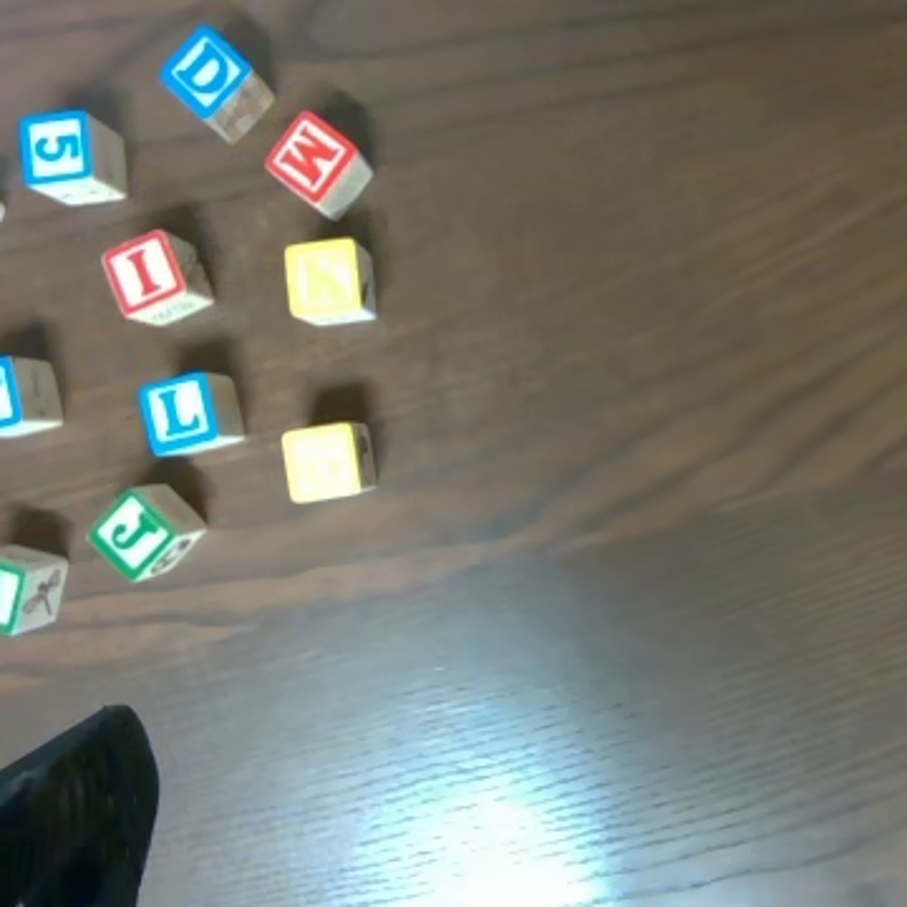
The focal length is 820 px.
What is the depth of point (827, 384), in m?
0.366
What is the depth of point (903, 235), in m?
0.364
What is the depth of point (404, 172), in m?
0.373
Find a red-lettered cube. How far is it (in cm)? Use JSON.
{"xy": [154, 265], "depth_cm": 34.8}
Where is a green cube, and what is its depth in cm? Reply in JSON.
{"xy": [149, 530], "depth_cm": 34.9}
